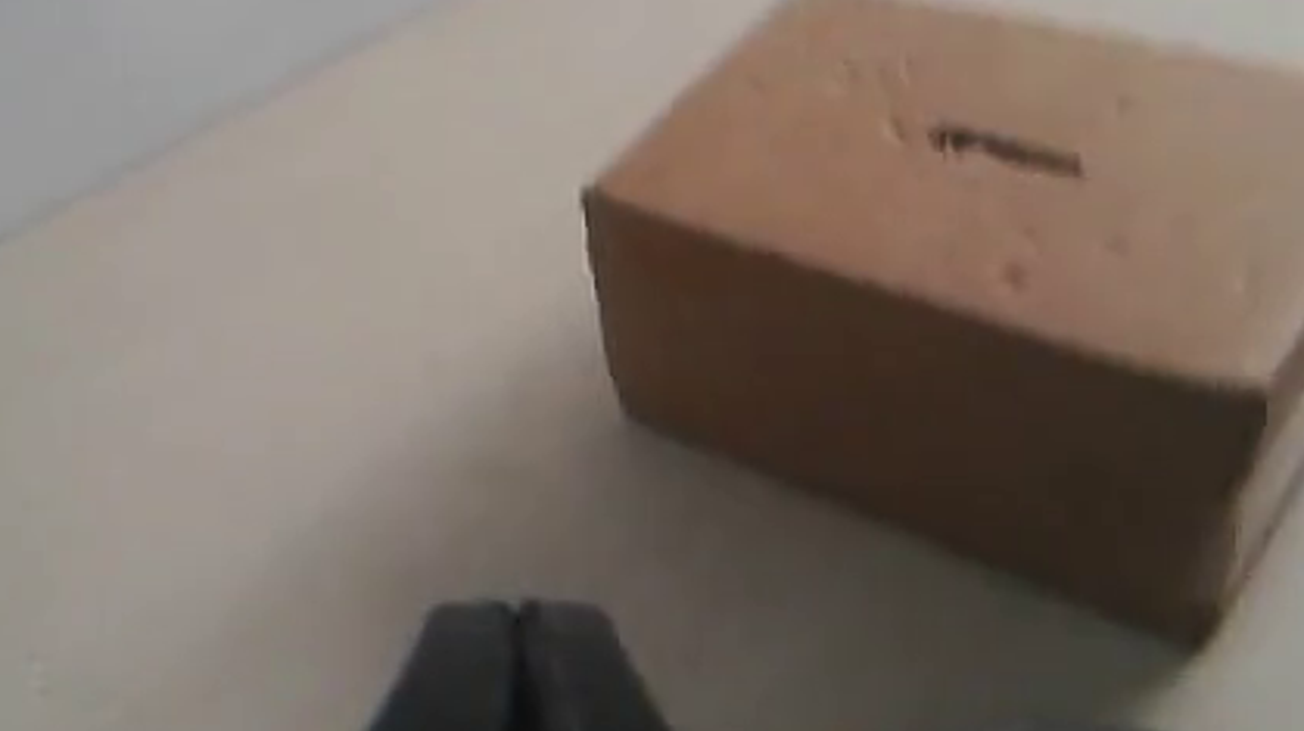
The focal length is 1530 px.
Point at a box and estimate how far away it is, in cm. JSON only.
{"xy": [1022, 284], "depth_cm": 38.8}
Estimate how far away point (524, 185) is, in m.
0.640
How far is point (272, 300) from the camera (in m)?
0.618
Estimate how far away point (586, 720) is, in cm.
9.6
